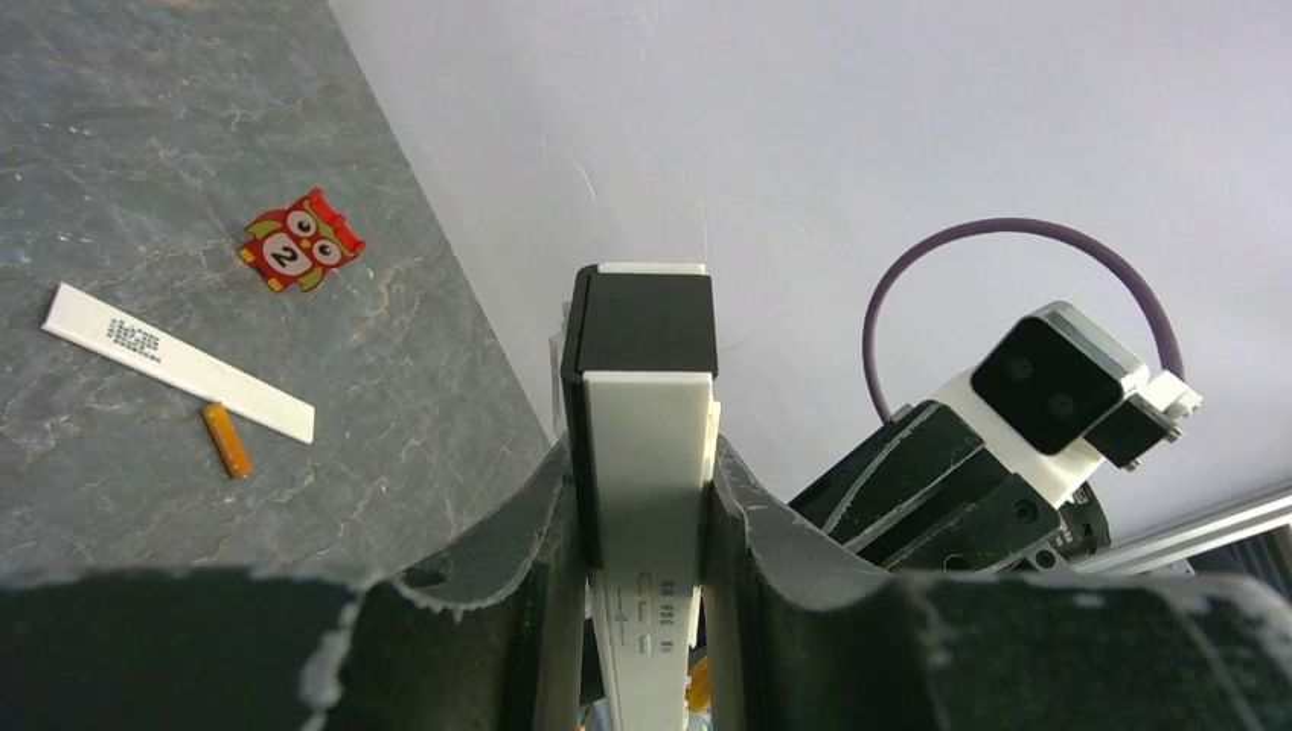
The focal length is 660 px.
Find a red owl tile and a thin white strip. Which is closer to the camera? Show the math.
Red owl tile: pixel (302, 244), depth ≈ 43.2 cm
Thin white strip: pixel (83, 320), depth ≈ 31.0 cm
Compare the depths: 31.0 < 43.2
Closer to the camera: thin white strip
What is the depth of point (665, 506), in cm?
11.0
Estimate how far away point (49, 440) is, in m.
0.281
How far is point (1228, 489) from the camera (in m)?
0.730
